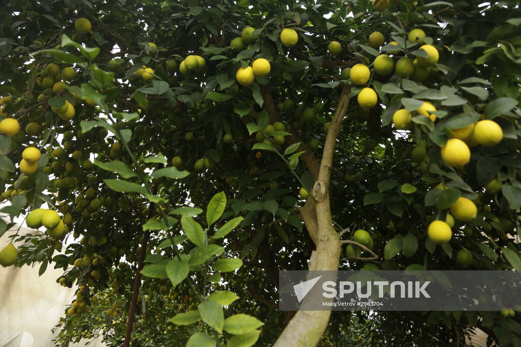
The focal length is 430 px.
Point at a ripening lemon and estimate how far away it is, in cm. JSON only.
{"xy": [456, 153], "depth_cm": 95.9}
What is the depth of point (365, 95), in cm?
122.3
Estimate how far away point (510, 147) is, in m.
1.045
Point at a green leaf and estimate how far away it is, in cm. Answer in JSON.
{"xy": [125, 186], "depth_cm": 90.2}
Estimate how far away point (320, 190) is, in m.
1.327
